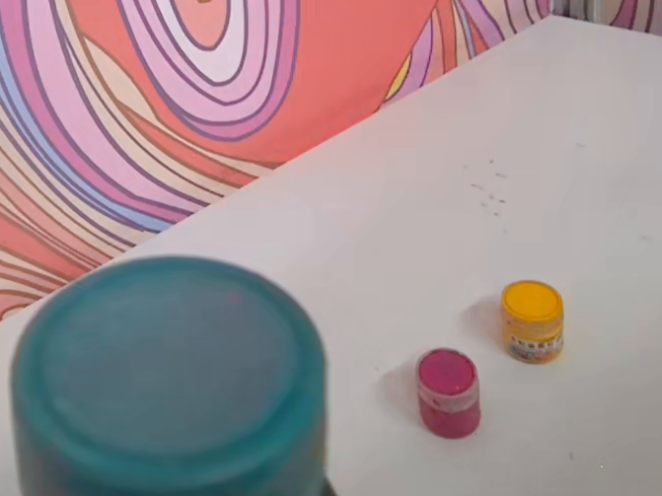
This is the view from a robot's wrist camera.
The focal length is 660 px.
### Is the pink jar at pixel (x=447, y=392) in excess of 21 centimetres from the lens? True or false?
true

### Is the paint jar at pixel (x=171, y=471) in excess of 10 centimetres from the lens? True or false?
false

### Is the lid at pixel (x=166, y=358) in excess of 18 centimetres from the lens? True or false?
false

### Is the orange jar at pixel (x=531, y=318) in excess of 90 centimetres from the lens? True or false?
false

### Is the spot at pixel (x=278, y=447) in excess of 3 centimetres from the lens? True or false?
true

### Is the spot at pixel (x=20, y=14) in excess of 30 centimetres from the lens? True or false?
true

